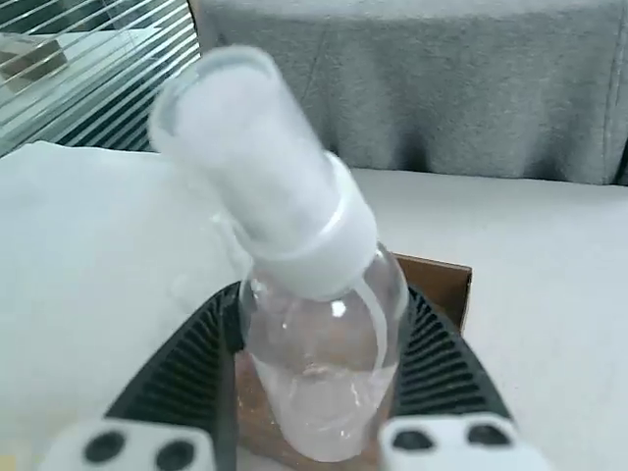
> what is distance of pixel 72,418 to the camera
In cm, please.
35.1 cm
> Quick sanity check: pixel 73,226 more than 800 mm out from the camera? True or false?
False
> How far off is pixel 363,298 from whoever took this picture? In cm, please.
11.0 cm
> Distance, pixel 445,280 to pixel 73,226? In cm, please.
44.5 cm
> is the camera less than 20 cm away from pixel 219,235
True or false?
False
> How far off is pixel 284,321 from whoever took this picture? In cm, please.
11.2 cm
